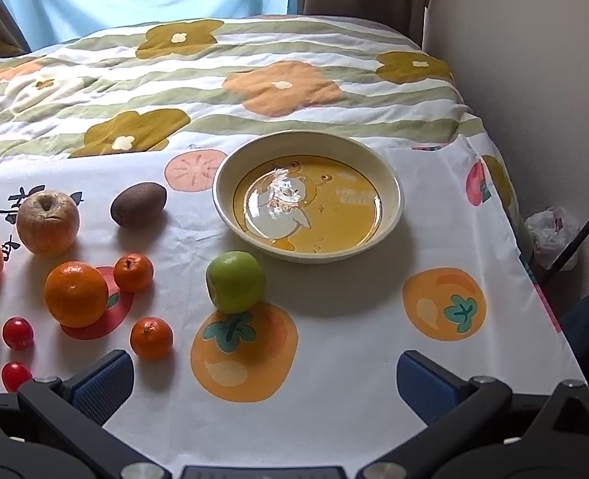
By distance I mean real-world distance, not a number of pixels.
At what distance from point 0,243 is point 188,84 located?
72.6 cm

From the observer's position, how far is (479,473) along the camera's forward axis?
2.09 inches

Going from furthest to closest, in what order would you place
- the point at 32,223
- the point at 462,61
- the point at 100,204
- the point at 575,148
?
the point at 462,61 → the point at 575,148 → the point at 100,204 → the point at 32,223

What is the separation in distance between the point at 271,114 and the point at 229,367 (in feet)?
2.313

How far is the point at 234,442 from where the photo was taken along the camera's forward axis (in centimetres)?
29.1

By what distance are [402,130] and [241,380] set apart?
0.726 meters

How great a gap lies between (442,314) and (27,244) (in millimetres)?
427

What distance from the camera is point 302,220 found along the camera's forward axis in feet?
1.449

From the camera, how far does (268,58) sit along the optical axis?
1.104m

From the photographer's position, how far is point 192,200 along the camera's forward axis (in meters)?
0.463

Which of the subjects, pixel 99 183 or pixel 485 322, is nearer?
pixel 485 322

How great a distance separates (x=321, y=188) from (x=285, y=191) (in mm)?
42

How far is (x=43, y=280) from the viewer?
1.250ft

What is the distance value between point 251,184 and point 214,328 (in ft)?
0.609

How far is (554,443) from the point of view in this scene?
5.7cm

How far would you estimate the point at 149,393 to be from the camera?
31.3 centimetres

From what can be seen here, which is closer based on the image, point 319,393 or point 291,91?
point 319,393

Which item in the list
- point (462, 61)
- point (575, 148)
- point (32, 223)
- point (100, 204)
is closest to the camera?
point (32, 223)

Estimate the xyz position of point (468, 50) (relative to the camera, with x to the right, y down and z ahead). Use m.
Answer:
(0.588, -0.629, 1.183)

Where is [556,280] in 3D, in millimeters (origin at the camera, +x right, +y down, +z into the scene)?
(657, 94, 876)

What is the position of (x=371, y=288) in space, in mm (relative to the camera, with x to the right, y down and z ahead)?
(75, 47, 395)

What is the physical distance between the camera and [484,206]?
44.1 centimetres
